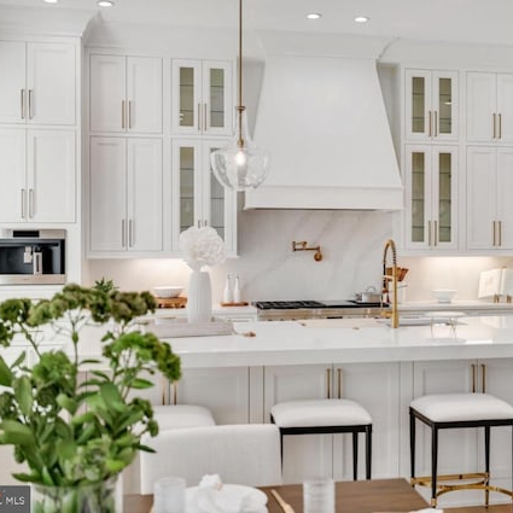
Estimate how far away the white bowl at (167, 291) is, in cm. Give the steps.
Endpoints: (151, 291), (182, 291)
True size: about 23.3 cm
Apparent size = 182 - 151 = 31 px
Focal length: about 720 px
Distance = focal length * true size / apparent size = 720 * 23.3 / 31 = 541.2 cm
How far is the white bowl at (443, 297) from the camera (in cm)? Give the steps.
Endpoints: (433, 292), (455, 292)
True size: about 18.2 cm
Apparent size = 455 - 433 = 22 px
Distance = focal length * true size / apparent size = 720 * 18.2 / 22 = 595.6 cm
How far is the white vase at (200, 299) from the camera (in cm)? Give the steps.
Endpoints: (198, 270), (198, 322)
True size: about 24.5 cm
Apparent size = 322 - 270 = 52 px
Distance = focal length * true size / apparent size = 720 * 24.5 / 52 = 339.2 cm
